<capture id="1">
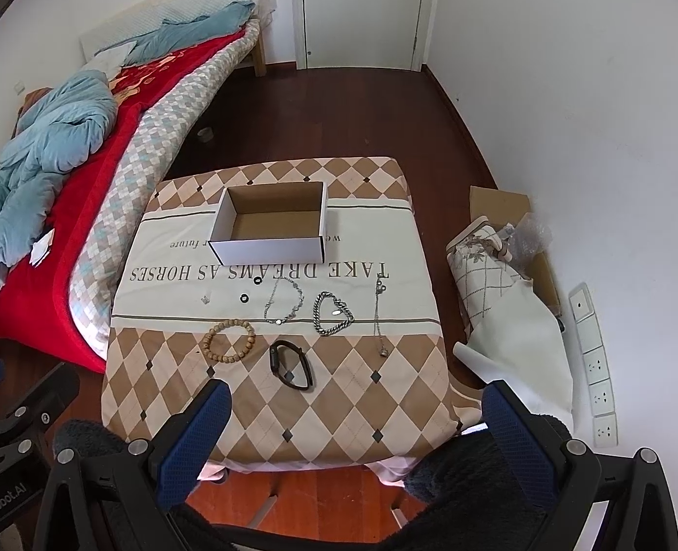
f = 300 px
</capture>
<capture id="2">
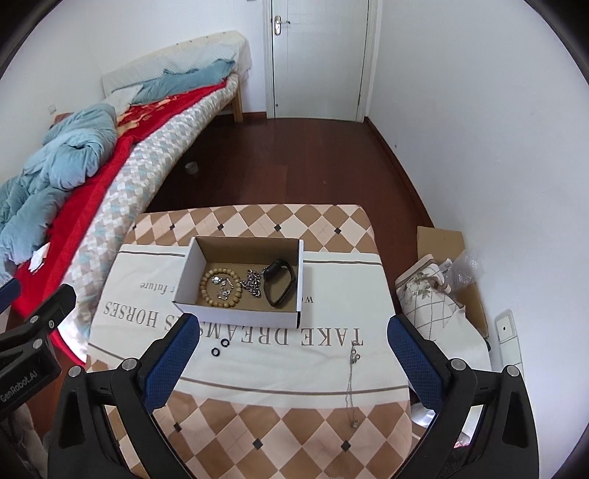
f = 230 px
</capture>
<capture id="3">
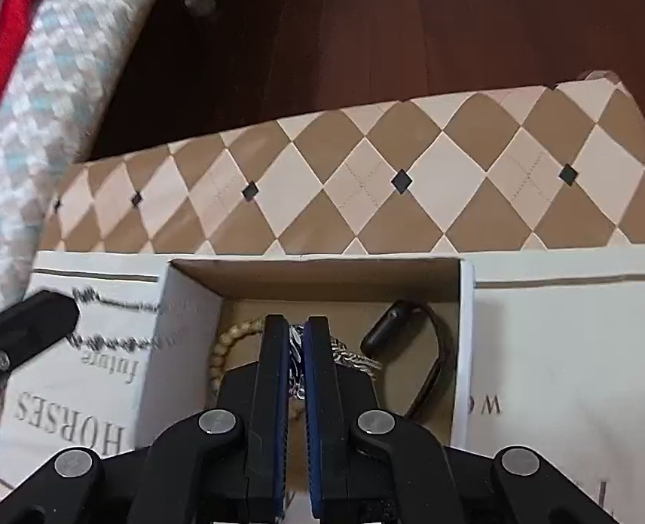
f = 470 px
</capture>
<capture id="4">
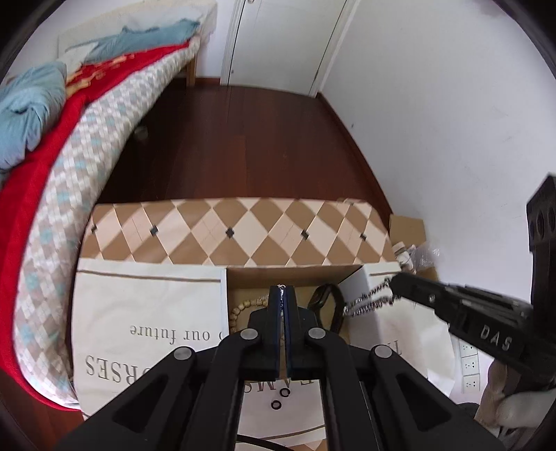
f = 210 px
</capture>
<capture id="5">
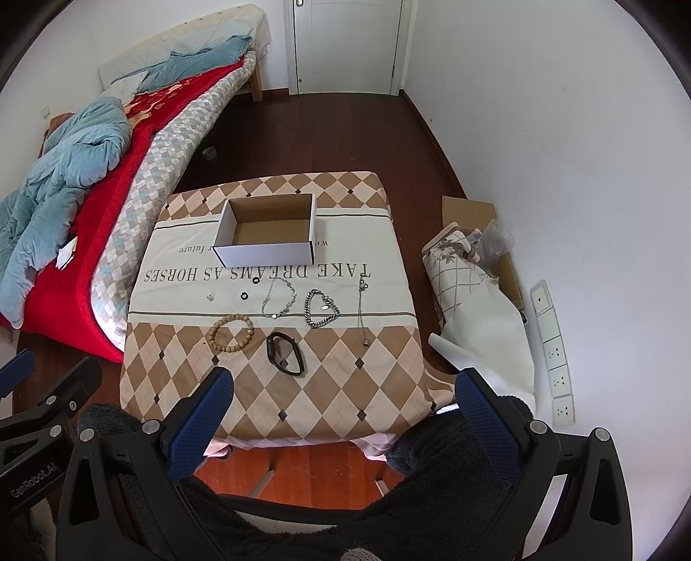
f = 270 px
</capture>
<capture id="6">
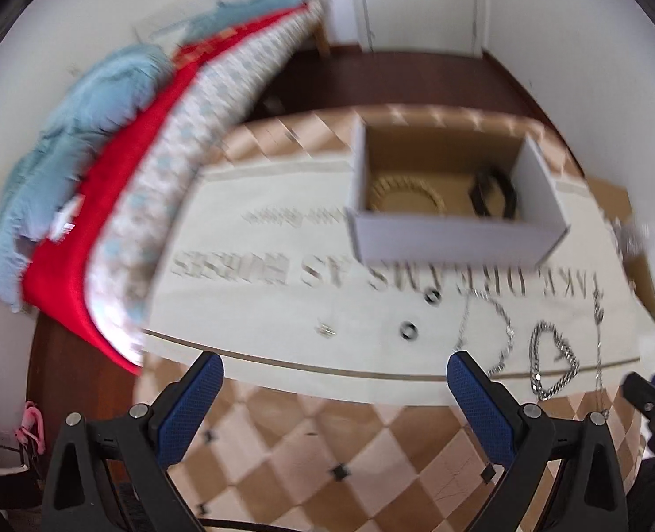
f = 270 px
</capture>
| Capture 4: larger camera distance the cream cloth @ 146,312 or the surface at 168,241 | the surface at 168,241 |
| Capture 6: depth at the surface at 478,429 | 71 mm |
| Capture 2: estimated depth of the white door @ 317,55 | 1398 mm |
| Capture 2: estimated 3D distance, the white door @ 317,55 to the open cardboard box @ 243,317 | 2086 mm |
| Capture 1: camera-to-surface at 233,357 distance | 408 mm |
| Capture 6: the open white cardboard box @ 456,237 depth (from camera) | 184 mm |
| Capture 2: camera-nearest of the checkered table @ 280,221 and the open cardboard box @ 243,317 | the open cardboard box |
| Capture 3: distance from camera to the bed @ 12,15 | 566 mm |
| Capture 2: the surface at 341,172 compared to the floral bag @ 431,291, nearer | the floral bag @ 431,291 |
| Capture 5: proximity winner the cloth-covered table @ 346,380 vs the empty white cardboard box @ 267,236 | the cloth-covered table |
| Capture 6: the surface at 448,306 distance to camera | 210 mm |
